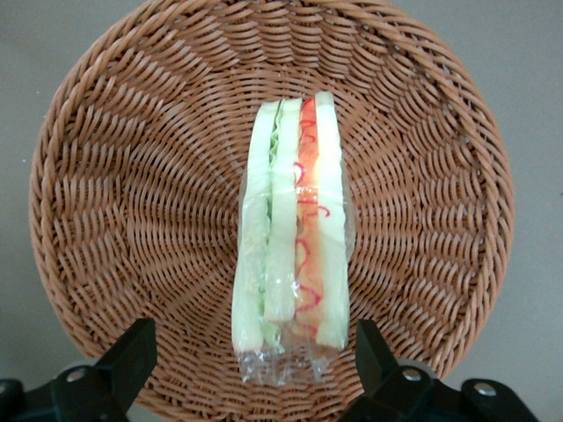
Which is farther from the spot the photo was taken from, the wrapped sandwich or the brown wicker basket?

The brown wicker basket is farther.

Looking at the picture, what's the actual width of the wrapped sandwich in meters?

Roughly 0.054 m.

